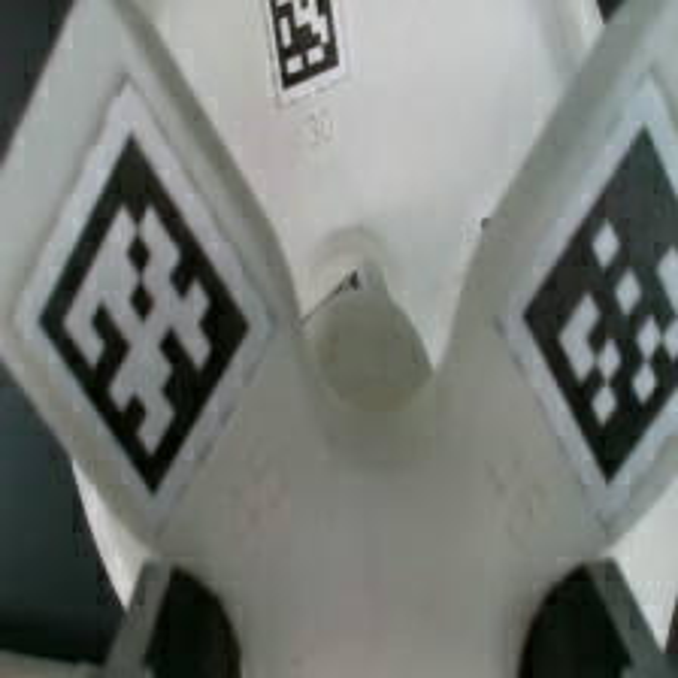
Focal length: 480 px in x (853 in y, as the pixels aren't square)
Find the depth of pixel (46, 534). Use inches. Roughly 7.5 inches.
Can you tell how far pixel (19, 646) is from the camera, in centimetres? It's about 19.6 centimetres away.
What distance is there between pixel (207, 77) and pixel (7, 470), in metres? Roughly 0.117 metres.
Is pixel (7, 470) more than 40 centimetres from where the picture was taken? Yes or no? no
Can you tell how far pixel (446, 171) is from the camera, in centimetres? Its depth is about 17.1 centimetres.
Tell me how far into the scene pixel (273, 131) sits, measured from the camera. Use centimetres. That's 16.7 centimetres.
